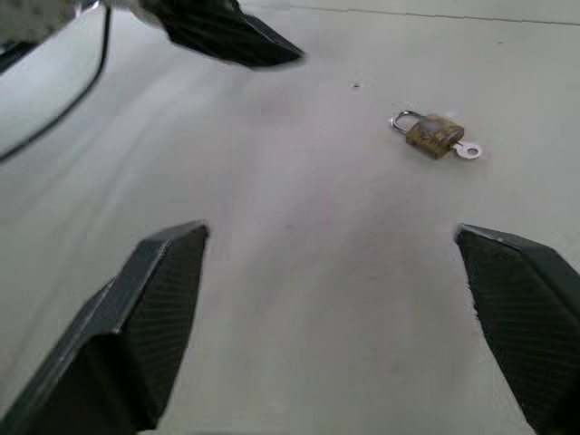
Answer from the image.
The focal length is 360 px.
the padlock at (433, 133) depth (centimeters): 20
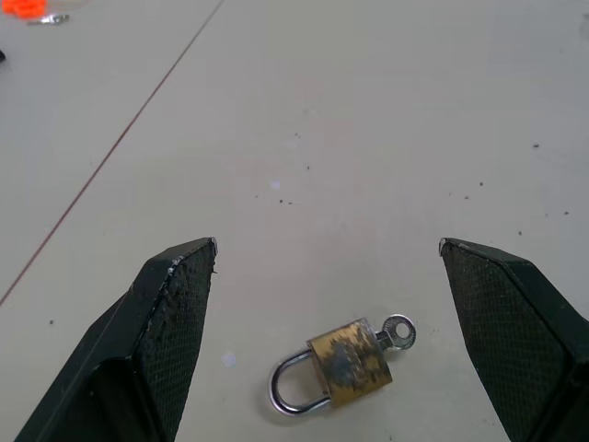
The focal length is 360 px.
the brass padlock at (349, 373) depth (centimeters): 12
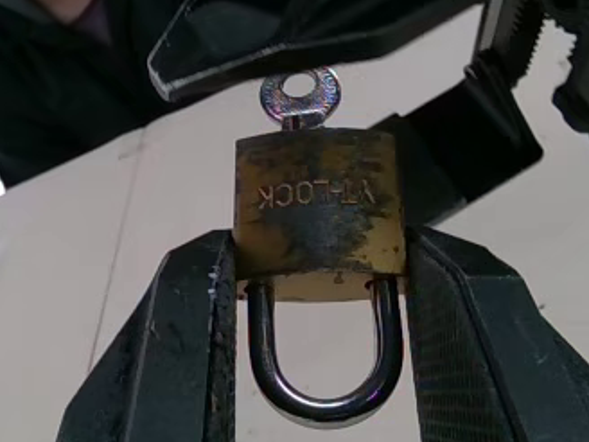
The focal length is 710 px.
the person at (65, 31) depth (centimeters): 82
